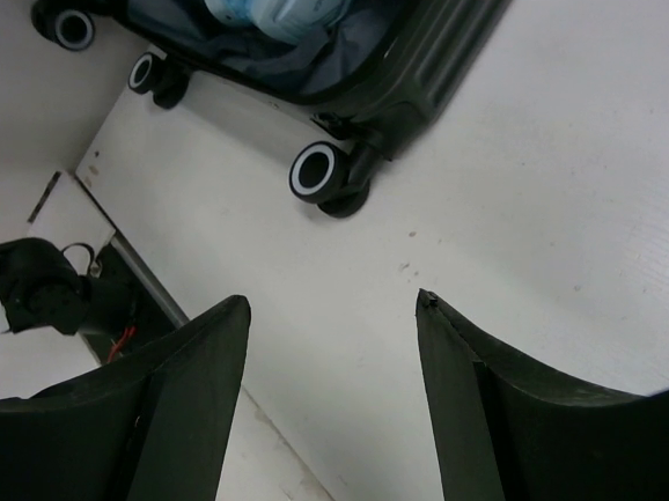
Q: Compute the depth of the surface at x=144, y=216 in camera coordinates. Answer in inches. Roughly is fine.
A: 23 inches
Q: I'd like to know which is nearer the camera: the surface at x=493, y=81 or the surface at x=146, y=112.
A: the surface at x=493, y=81
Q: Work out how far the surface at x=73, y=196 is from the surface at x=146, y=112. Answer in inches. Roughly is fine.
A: 7 inches
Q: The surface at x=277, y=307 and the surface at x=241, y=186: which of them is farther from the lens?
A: the surface at x=241, y=186
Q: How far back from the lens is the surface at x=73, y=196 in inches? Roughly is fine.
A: 26 inches
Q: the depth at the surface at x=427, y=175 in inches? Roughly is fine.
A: 15 inches
